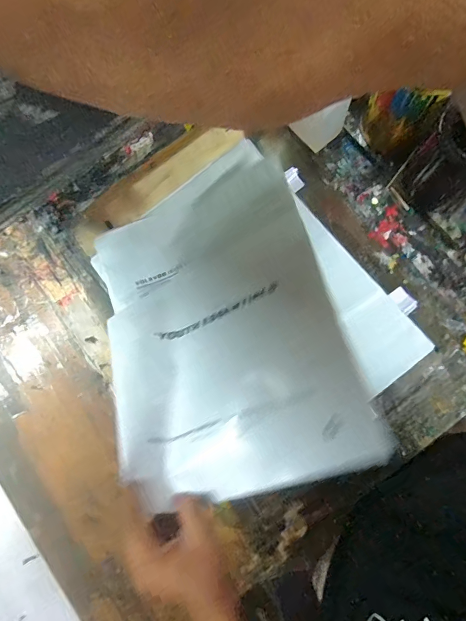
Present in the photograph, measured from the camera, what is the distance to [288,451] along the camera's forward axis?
0.427 m

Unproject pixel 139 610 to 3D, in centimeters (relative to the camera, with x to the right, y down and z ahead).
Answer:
(-13.9, 44.8, 56.9)

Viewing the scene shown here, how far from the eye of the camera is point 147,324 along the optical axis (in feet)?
1.913

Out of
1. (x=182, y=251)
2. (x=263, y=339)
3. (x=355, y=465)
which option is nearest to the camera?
(x=355, y=465)

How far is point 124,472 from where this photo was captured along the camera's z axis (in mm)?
441

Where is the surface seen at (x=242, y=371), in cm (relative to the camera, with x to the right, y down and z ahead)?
(1.2, 7.8, 49.1)

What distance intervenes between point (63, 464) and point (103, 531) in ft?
0.399

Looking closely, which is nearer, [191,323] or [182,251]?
[191,323]

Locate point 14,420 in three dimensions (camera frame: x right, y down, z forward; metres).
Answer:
(-0.362, 0.182, 0.631)

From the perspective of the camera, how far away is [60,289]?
0.660 m

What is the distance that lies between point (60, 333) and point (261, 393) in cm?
37.9

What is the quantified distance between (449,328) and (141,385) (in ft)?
1.570

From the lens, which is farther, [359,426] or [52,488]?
[52,488]

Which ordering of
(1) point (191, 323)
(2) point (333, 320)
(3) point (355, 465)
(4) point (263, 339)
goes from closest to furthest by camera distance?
1. (3) point (355, 465)
2. (2) point (333, 320)
3. (4) point (263, 339)
4. (1) point (191, 323)

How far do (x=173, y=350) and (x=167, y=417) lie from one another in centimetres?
9.9

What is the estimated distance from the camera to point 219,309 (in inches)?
21.75

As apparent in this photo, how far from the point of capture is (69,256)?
0.661 m

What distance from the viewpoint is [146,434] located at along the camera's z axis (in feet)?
1.558

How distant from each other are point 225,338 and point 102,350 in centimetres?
23.9

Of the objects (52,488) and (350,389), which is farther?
(52,488)

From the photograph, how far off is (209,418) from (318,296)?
0.661 feet

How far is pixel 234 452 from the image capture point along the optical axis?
0.447 m

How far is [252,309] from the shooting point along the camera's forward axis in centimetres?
51.7
